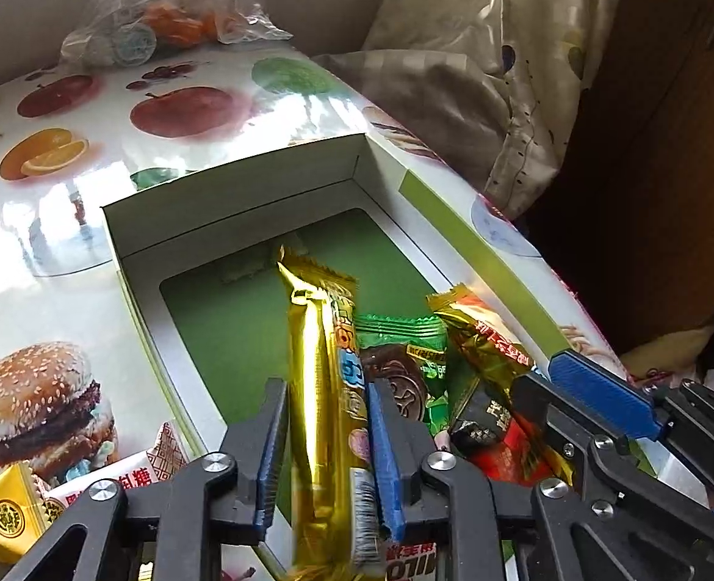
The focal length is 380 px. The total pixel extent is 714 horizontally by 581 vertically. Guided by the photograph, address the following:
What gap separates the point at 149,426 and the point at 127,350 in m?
0.04

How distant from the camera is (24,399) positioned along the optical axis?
0.11 meters

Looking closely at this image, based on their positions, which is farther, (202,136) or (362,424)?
(202,136)

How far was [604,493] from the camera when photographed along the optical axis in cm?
7.3

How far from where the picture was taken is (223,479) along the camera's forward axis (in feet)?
0.23

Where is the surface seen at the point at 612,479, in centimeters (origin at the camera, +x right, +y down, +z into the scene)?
(7.0, 5.0, 7.5)

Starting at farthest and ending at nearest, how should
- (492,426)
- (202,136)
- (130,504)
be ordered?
(202,136) → (492,426) → (130,504)

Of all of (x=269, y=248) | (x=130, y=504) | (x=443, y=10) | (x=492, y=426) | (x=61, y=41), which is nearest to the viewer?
(x=130, y=504)

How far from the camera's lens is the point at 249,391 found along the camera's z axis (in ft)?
0.45

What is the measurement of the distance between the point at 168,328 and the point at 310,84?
0.837 feet

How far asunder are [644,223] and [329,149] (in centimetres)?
76.7

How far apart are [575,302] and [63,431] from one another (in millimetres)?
286

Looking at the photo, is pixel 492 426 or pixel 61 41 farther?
pixel 61 41

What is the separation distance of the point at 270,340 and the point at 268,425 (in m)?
0.07

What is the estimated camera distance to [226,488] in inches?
2.75

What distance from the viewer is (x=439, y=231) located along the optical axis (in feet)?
0.62

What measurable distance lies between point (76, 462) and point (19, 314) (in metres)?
0.08

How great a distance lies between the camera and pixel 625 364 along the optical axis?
70.2cm

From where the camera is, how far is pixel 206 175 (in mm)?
155

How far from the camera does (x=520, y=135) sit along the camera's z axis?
502 millimetres

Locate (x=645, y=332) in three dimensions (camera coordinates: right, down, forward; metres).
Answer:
(0.678, 0.094, 0.683)

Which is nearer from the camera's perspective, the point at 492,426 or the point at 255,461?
the point at 255,461

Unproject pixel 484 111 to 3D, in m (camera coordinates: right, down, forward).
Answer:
(0.197, -0.268, 0.499)
